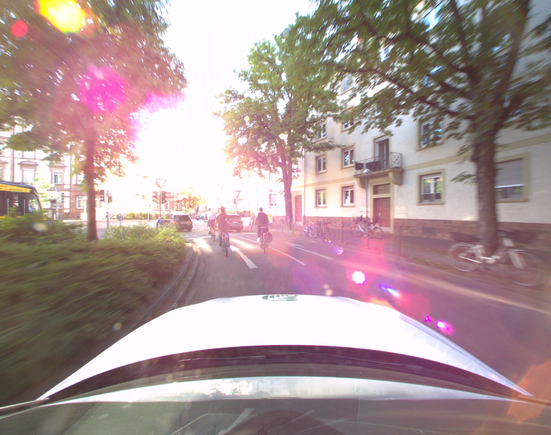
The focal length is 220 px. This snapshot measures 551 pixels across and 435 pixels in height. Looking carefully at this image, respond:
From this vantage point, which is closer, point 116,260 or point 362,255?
point 116,260

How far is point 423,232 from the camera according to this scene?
1201 cm

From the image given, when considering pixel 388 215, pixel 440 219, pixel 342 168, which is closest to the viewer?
pixel 440 219

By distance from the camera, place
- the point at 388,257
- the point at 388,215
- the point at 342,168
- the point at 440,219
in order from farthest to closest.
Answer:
the point at 342,168 > the point at 388,215 > the point at 440,219 > the point at 388,257

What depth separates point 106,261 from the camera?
3.21 metres

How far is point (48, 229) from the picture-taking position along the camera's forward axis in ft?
20.6

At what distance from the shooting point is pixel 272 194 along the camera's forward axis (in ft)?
81.8

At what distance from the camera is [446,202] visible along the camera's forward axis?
10.9 metres

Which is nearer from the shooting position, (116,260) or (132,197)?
(116,260)

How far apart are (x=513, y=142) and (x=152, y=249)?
12.8m

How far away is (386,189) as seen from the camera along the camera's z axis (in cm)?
1577

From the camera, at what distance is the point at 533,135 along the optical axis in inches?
308

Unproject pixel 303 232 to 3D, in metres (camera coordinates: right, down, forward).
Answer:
(1.85, 0.96, 14.64)

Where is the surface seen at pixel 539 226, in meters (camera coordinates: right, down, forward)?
(9.34, 0.30, 7.72)

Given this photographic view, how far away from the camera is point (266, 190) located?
25624 mm

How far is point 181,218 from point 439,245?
16.4 metres

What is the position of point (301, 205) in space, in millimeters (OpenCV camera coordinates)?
(2679, -1250, 22877)

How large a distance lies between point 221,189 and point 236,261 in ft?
196

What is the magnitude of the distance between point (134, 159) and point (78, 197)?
120 ft

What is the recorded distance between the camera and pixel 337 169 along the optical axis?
707 inches

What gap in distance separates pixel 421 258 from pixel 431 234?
6004 millimetres

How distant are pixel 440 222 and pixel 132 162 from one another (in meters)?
14.3

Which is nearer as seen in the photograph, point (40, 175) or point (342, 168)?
point (342, 168)
